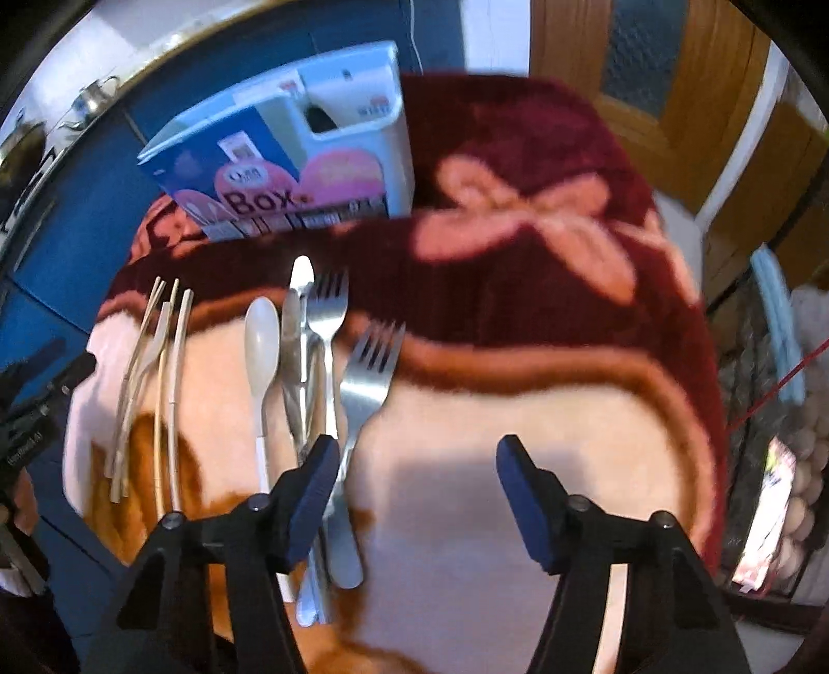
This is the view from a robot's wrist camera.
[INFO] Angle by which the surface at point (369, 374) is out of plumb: 88°
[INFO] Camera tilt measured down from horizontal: 64°
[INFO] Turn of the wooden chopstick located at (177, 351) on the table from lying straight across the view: 82°
